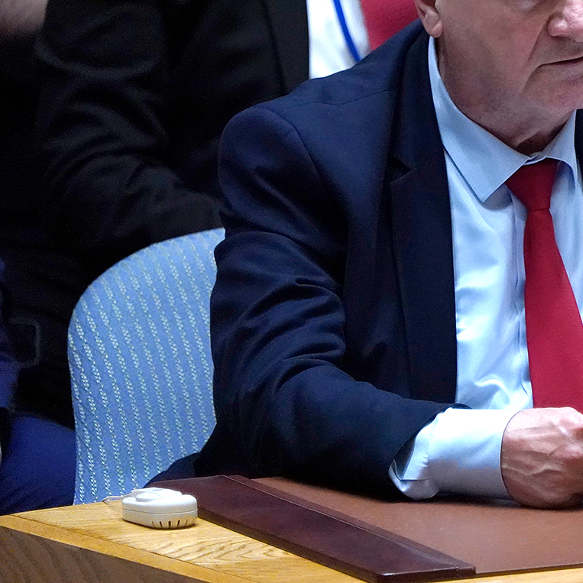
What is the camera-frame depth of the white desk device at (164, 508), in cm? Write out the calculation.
Opposite edges: (122, 507), (197, 508)
Actual span across the view ≈ 5.9 cm
Apparent span = sqrt((197 - 122)^2 + (508 - 507)^2) = 75 px
Focal length ≈ 9980 px
Depth = focal length * actual span / apparent span = 9980 * 5.9 / 75 = 785.1 cm
